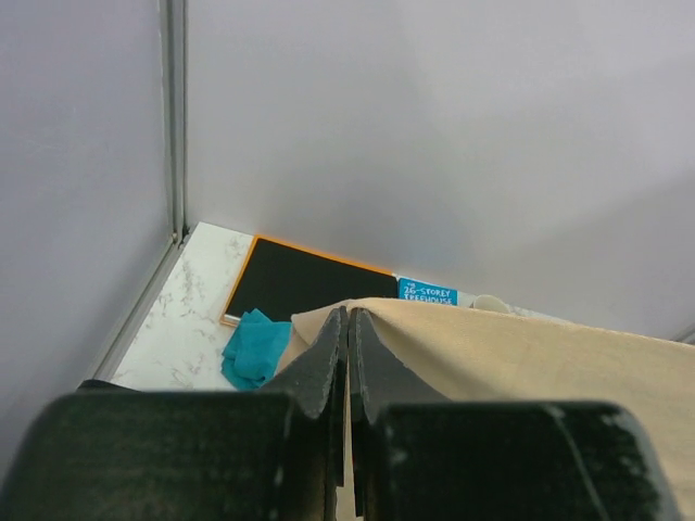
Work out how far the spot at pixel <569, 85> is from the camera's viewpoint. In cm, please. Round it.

64 centimeters.

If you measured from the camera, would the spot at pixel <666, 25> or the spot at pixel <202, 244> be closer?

The spot at pixel <666, 25>.

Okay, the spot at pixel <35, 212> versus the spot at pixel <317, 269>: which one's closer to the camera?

The spot at pixel <35, 212>.

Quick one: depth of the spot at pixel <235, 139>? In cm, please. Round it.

76 centimeters.

